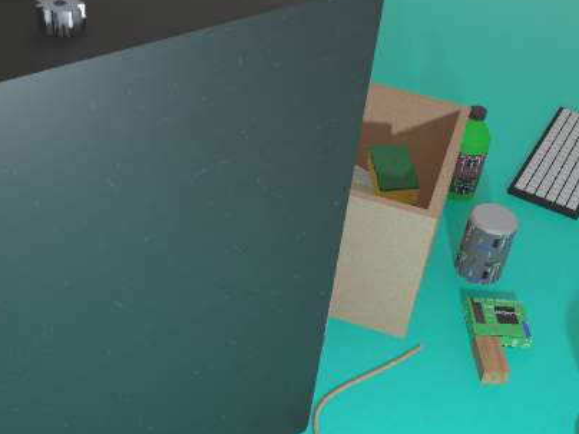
Operator: Camera-to-point at [563, 111] range?
(1) 74.2 cm
(2) 111.5 cm
(3) 49.4 cm
(4) 167.5 cm
Robot: 4
Operator: Where along the depth axis is the point at [436, 5], counting from the camera?
(1) 207.4 cm
(2) 354.1 cm
(3) 121.5 cm
Robot: 1
Operator: Which object has the greater depth, the point at [470, 182] or the sponge @ [393, 174]?
(1) the point at [470, 182]
(2) the sponge @ [393, 174]
Robot: 1
Operator: Let me know whether the bottle @ [470, 156] is farther from the camera than 200 cm.
(1) No
(2) Yes
Robot: 1
Operator: If you stretched a string from the point at [427, 363] straight to the bottle @ [470, 156], how long would it be?
(1) 84.7 cm
(2) 176.5 cm
(3) 40.6 cm
Robot: 3
